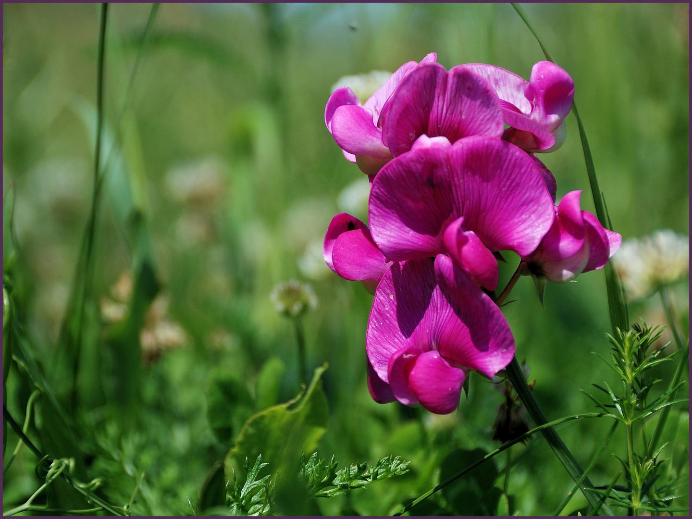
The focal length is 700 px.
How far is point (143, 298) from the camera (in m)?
0.175
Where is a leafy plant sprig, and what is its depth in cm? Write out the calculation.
Location: (347, 476)
Edges: (300, 479), (407, 468)
Span in pixels = √((407 - 300)² + (479 - 468)²) = 108 px
Physical span ≈ 1.7 cm
Distance from the camera = focal length · physical span / span in pixels = 700 · 1.7 / 108 = 11.0 cm
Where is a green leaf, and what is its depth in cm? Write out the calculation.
Location: (283, 432)
Edges: (226, 473), (326, 397)
Span in pixels = √((326 - 226)² + (473 - 397)²) = 126 px
Physical span ≈ 2.3 cm
Distance from the camera = focal length · physical span / span in pixels = 700 · 2.3 / 126 = 12.8 cm
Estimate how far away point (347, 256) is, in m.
0.117
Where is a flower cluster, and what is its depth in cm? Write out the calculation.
Location: (453, 216)
Edges: (423, 404), (478, 64)
Span in pixels = √((478 - 423)² + (404 - 64)²) = 344 px
Physical span ≈ 5.2 cm
Distance from the camera = focal length · physical span / span in pixels = 700 · 5.2 / 344 = 10.6 cm
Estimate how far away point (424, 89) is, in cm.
10.6
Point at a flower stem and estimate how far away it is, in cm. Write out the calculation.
Location: (550, 433)
Edges: (508, 365), (609, 515)
Span in pixels = √((609 - 508)² + (515 - 365)²) = 181 px
Physical span ≈ 2.8 cm
Distance from the camera = focal length · physical span / span in pixels = 700 · 2.8 / 181 = 10.8 cm
